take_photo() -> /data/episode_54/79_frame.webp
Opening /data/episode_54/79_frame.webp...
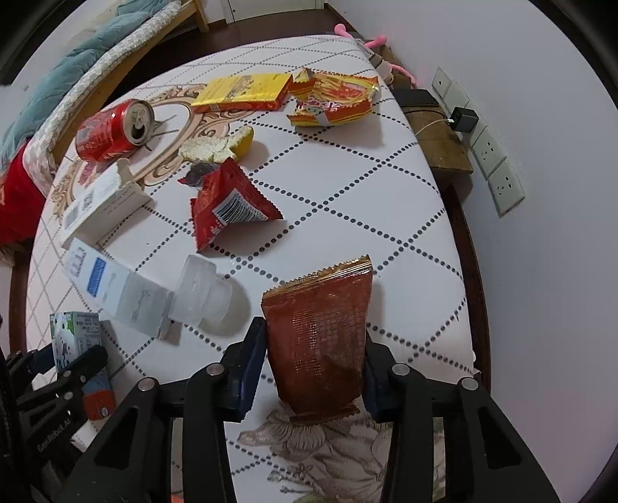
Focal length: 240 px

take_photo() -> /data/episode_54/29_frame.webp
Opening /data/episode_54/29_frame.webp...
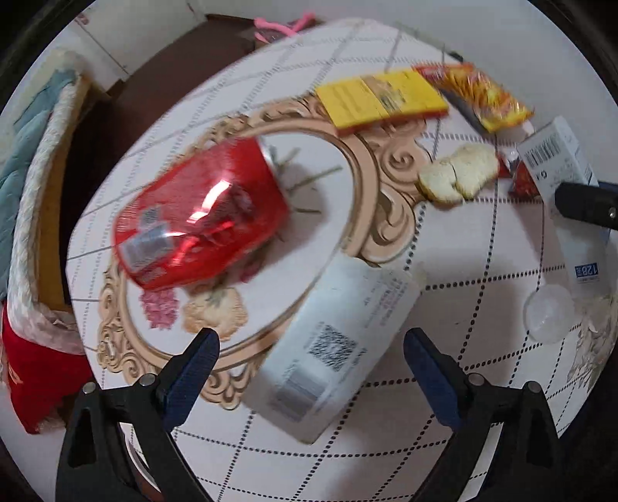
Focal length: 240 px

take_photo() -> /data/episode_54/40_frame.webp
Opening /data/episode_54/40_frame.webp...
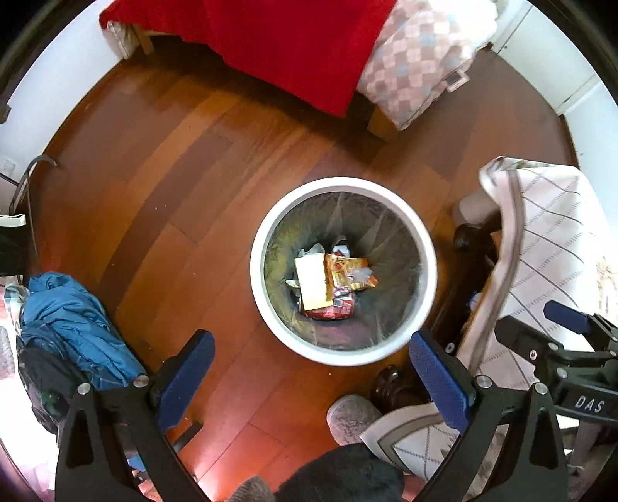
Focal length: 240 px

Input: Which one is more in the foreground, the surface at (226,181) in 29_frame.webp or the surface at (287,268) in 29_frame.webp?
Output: surface at (226,181) in 29_frame.webp
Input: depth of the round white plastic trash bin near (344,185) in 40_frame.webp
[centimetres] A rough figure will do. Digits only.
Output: 30
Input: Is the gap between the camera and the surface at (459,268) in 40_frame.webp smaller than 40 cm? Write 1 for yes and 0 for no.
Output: 0
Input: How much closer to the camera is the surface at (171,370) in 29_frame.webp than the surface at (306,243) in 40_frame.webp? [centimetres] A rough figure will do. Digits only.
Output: 39
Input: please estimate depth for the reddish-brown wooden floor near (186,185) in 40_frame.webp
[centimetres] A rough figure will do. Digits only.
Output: 56
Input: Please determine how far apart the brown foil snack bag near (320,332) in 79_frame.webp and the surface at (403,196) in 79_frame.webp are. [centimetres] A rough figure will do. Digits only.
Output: 11
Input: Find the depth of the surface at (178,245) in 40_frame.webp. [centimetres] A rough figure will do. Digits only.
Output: 54
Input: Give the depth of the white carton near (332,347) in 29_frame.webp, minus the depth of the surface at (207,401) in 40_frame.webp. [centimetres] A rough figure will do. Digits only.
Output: -38
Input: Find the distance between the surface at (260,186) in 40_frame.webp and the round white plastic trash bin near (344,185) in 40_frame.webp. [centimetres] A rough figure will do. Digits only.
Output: 33
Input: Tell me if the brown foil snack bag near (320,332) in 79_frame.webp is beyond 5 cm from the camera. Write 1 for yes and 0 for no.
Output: 1
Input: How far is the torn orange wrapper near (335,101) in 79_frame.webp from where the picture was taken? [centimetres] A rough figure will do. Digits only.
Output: 18
